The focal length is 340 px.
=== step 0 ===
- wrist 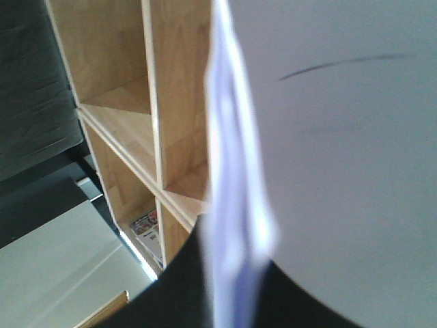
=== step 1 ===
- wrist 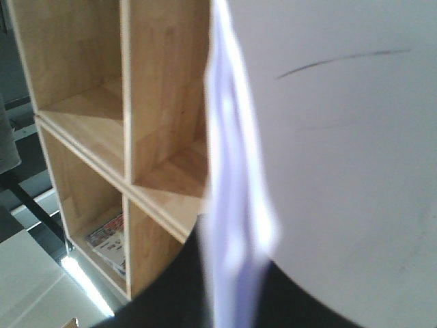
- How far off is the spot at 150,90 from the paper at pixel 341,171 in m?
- 0.436 meters
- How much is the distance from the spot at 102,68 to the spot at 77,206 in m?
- 0.465 meters
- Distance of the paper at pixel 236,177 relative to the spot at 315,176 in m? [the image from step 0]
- 0.127 meters
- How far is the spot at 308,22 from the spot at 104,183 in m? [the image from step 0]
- 0.882 meters
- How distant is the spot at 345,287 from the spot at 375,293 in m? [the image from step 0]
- 0.020 meters
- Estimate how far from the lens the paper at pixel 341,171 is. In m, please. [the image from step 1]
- 0.196 meters
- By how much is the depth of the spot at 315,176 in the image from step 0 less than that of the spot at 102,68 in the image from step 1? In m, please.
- 0.654 meters
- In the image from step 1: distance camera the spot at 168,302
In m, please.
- 0.066 meters
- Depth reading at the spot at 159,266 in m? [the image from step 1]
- 1.052 meters
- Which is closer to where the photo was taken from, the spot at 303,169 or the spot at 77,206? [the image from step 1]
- the spot at 303,169
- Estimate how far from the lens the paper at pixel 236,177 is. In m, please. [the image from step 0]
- 0.109 meters
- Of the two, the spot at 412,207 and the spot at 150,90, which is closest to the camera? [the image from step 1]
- the spot at 412,207
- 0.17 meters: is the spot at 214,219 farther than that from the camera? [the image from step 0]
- no
